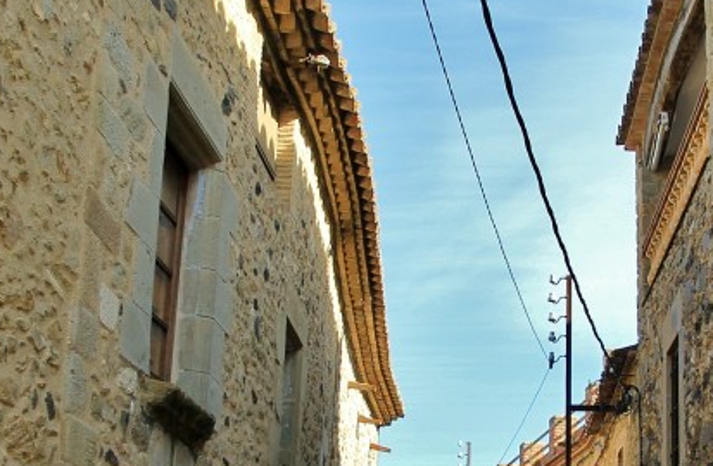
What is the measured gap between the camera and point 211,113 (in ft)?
22.2

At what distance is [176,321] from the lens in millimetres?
6348

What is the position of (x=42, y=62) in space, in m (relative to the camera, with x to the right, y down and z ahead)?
(-1.10, -0.59, 4.60)

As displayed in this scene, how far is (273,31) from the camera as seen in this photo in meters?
8.18

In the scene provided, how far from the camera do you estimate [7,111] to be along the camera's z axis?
4.30 metres

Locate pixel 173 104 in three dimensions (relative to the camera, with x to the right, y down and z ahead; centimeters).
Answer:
(-89, -62, 633)

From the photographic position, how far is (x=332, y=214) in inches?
439

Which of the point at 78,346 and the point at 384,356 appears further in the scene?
the point at 384,356

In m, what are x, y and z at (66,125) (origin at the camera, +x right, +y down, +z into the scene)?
(-1.08, -0.39, 4.82)

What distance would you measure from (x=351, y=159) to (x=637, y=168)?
160 inches

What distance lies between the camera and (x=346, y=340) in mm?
14036

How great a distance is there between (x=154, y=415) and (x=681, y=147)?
6.55 meters

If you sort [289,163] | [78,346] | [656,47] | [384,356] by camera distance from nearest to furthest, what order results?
[78,346] < [289,163] < [656,47] < [384,356]

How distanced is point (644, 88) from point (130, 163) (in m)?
7.68

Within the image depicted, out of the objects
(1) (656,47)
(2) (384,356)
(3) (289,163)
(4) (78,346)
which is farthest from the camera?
(2) (384,356)

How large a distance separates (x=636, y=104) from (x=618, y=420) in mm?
3784

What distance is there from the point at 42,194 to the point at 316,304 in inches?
234

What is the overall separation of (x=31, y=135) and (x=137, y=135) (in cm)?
114

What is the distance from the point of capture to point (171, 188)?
6566 mm

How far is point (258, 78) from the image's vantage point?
7942 millimetres

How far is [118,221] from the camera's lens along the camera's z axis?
534 cm

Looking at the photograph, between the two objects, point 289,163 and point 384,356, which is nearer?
point 289,163
